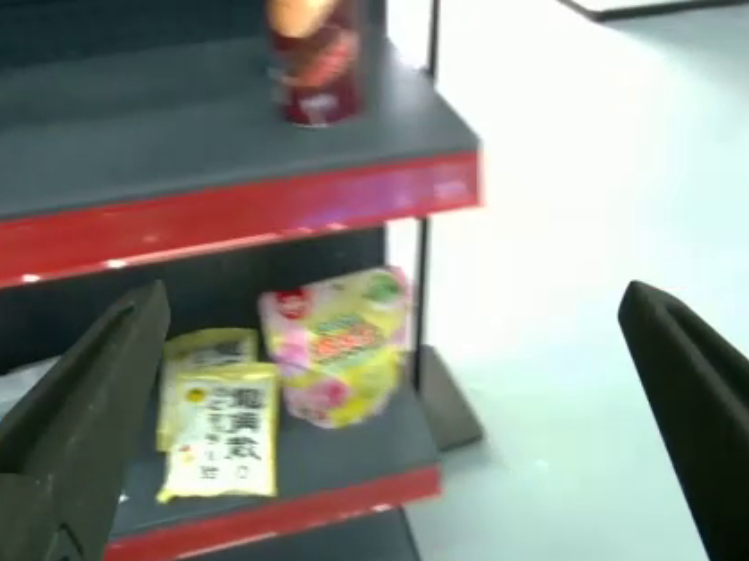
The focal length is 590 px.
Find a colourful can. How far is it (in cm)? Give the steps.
Position in the image: (318, 45)
Edges: (278, 64), (358, 61)
Span in the image = sqrt((358 - 278)^2 + (64 - 61)^2) = 80 px
Physical span: about 5.9 cm
Depth = focal length * physical span / span in the image = 590 * 5.9 / 80 = 43.5 cm
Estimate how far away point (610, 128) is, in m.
2.567
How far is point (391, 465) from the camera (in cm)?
73.4
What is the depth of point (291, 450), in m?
0.747
